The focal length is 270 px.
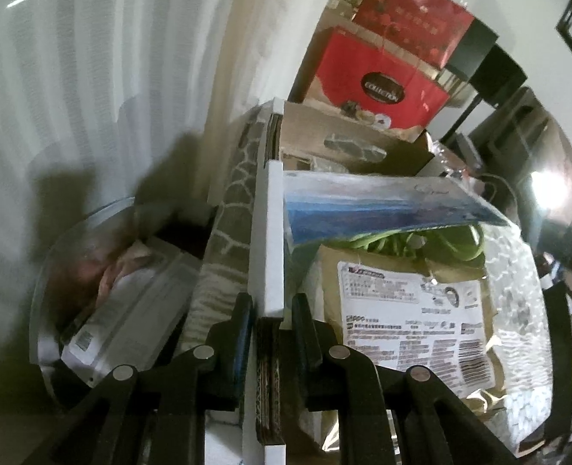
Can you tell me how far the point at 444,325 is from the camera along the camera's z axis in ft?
0.405

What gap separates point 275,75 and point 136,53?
0.173 metres

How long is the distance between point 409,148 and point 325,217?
15.0 cm

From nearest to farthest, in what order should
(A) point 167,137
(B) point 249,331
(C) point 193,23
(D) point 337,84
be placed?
(B) point 249,331 < (C) point 193,23 < (A) point 167,137 < (D) point 337,84

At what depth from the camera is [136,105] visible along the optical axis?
0.859 feet

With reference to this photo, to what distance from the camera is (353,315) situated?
11.1 centimetres

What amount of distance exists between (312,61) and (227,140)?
1.202ft

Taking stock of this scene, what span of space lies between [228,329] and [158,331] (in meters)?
0.356

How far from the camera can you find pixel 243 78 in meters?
0.279

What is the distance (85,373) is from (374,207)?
44.0cm

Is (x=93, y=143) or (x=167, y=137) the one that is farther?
(x=167, y=137)

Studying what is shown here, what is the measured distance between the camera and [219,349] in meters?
0.079

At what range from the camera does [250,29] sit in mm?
227

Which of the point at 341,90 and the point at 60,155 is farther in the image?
the point at 341,90

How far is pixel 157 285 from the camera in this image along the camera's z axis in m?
0.420

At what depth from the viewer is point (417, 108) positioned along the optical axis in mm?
562

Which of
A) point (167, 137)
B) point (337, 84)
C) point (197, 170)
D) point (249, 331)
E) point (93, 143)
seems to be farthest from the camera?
point (337, 84)

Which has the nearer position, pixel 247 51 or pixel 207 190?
pixel 247 51

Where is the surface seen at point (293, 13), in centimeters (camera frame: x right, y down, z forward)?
(1.2, -23.7, 21.8)

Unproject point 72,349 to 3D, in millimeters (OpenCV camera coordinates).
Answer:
(-329, 182, 285)

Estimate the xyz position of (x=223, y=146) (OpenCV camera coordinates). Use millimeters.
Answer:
(-91, -128, 373)

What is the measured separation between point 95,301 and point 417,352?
47.9 centimetres

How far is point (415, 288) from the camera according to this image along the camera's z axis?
130 mm
